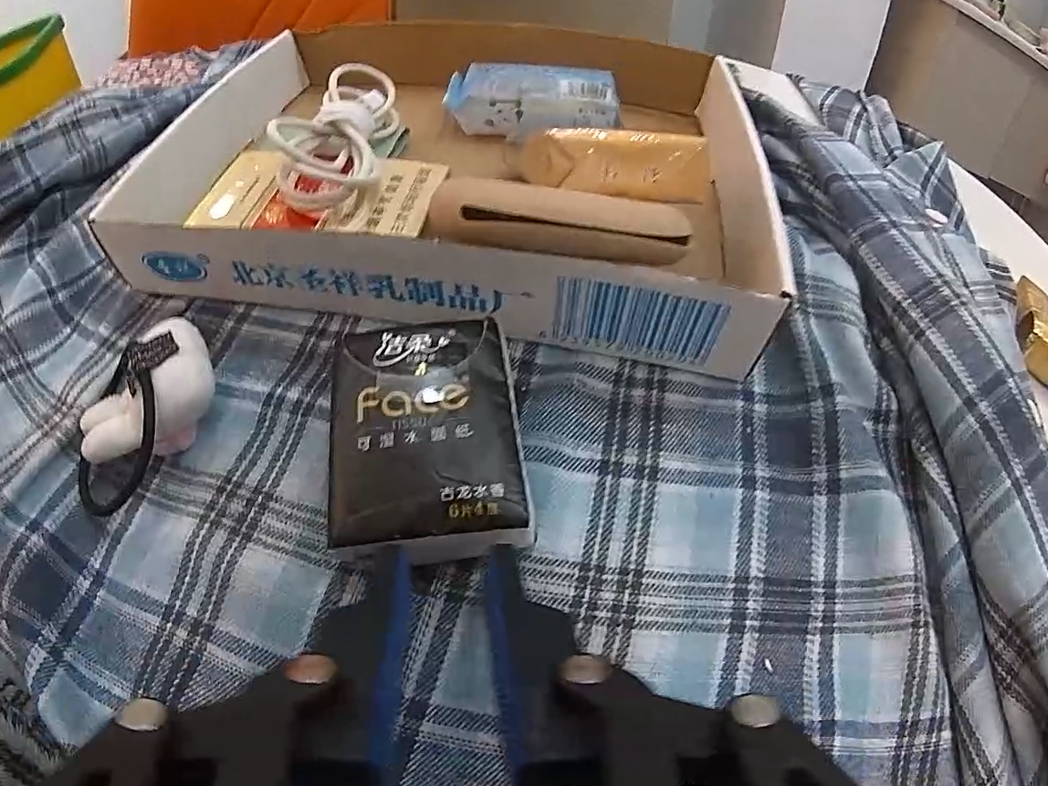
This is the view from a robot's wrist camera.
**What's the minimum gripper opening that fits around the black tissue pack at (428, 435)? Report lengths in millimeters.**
46 millimeters

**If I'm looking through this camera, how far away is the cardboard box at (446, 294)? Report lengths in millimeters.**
162 millimeters

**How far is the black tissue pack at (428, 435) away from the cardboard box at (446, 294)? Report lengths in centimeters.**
4.9 centimeters

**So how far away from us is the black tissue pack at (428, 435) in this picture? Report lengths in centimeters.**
13.4 centimeters

